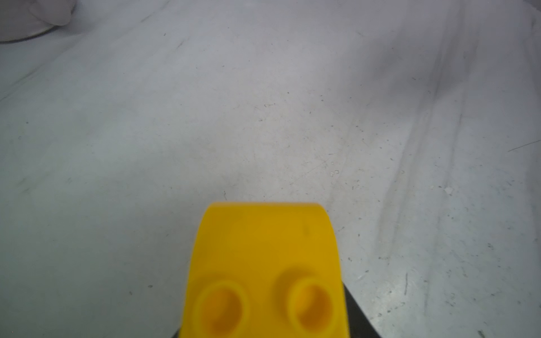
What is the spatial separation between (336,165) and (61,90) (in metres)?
0.22

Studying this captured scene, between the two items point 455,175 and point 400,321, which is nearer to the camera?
point 400,321

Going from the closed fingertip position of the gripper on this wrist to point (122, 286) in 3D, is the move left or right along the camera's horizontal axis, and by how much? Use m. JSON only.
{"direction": "left", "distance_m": 0.089}

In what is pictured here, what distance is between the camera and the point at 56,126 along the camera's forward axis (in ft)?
0.45

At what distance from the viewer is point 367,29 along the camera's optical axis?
9.24 inches

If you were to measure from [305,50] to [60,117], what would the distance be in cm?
21.8

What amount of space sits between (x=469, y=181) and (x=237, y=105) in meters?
0.21

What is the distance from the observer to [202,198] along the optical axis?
0.432ft

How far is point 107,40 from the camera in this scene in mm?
173

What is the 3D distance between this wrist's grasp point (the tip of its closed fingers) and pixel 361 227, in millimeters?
74

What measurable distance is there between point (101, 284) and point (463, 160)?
0.29m

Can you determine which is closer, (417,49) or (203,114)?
(203,114)

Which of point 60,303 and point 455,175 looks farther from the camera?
point 455,175

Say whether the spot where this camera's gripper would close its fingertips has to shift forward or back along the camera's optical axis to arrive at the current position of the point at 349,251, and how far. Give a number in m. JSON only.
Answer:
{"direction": "forward", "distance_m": 0.036}

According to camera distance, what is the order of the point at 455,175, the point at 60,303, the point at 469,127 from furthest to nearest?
the point at 469,127 > the point at 455,175 > the point at 60,303

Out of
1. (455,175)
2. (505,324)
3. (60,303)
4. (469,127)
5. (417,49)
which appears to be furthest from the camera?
(417,49)

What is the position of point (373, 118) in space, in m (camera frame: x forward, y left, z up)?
(0.180, -0.088, 0.046)

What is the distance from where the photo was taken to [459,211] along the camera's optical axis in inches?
6.09

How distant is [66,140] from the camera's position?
0.13m

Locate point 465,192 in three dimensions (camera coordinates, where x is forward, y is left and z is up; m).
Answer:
(0.162, -0.158, -0.018)

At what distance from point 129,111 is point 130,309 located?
12.8cm

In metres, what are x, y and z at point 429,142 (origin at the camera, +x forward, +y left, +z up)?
(0.178, -0.139, 0.024)

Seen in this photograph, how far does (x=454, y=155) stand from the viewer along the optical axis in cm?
17.6

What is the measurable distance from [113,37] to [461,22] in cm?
43.5

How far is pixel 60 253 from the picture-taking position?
0.359ft

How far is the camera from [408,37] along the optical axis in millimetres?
240

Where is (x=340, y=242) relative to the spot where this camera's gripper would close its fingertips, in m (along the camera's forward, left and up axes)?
(0.037, -0.042, 0.003)
